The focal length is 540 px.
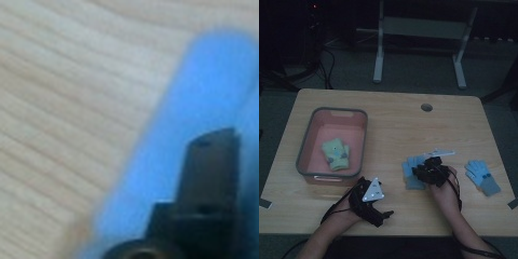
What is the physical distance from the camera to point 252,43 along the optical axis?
0.437ft

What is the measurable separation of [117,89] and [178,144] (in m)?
0.040

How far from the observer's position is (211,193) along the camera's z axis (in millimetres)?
78

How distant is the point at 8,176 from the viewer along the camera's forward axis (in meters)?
0.142

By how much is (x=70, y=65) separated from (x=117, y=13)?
20 mm

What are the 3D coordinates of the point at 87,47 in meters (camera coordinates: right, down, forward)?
(-0.011, -0.022, 0.155)

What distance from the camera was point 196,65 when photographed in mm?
131

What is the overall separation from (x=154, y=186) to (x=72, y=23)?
72 millimetres

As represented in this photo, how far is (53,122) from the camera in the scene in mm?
146

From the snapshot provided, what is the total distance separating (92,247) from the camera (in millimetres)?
112

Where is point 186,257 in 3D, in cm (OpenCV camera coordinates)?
(0.8, 1.8, 7.3)

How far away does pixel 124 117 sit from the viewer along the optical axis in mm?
140

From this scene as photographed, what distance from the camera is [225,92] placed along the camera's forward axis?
114 millimetres

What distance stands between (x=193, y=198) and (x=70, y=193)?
0.201ft

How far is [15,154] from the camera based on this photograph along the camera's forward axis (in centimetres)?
14.4

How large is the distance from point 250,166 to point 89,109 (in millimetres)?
56

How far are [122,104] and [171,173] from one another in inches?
1.63

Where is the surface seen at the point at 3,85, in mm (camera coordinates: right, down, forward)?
(-33, -12, 157)
